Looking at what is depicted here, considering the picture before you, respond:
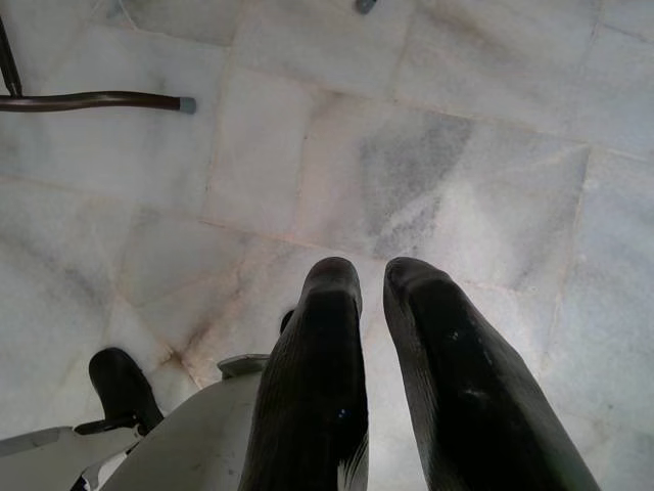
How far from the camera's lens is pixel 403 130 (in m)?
0.672

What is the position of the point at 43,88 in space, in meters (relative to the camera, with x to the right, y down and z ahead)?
(-0.497, -0.269, 0.720)

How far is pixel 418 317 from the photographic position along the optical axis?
0.069m

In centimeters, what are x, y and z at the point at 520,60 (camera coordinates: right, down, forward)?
(31.8, -29.7, 67.3)

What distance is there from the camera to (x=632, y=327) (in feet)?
2.079

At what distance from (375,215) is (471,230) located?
15.4 cm

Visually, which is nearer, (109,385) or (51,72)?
(109,385)

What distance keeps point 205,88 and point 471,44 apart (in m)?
0.449

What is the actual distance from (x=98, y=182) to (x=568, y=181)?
2.524ft

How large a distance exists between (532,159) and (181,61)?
607 mm

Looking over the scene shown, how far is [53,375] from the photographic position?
664 mm

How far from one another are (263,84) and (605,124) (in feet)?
1.834

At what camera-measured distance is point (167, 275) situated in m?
0.668

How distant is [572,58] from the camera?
66.9cm

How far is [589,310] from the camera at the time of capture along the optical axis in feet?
2.096

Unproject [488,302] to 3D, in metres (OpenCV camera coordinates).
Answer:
(0.254, 0.094, 0.647)

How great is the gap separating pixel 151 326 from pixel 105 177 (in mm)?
262

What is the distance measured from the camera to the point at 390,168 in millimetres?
668

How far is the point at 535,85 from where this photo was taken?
66.8 cm
